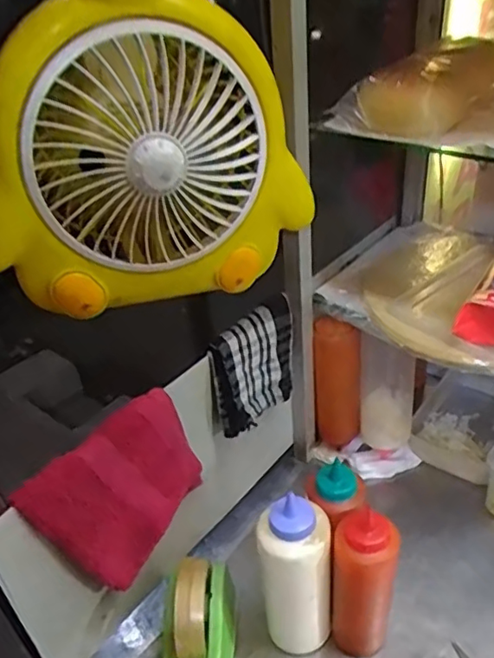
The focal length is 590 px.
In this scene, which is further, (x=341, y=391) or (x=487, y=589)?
(x=341, y=391)

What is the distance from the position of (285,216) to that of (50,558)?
36.1 centimetres

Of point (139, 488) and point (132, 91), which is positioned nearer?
point (132, 91)

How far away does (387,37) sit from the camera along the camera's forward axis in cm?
71.6

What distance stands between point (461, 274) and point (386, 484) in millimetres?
289

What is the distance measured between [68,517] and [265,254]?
285 mm

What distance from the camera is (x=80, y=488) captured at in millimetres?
494

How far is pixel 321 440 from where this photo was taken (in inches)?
31.68

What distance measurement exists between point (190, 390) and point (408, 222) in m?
0.431

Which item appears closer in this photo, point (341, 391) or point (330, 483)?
point (330, 483)

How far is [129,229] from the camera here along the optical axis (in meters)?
0.489

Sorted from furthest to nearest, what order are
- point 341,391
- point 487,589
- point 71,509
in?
point 341,391 > point 487,589 > point 71,509

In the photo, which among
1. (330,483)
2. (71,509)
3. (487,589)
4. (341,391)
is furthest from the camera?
(341,391)

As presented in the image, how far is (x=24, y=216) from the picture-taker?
0.441 meters

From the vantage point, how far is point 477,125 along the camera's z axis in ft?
1.818

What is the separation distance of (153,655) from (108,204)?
46.6cm

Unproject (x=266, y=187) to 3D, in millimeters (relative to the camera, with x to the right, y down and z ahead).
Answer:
(17, -118, 510)

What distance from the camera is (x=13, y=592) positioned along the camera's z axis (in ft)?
1.617

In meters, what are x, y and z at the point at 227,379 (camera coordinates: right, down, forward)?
(-0.020, 0.053, 0.614)

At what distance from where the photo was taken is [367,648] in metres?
0.581

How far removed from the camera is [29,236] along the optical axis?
463mm

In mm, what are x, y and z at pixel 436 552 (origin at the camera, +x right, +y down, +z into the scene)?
(225, 266, 671)

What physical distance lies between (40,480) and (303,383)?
359 millimetres
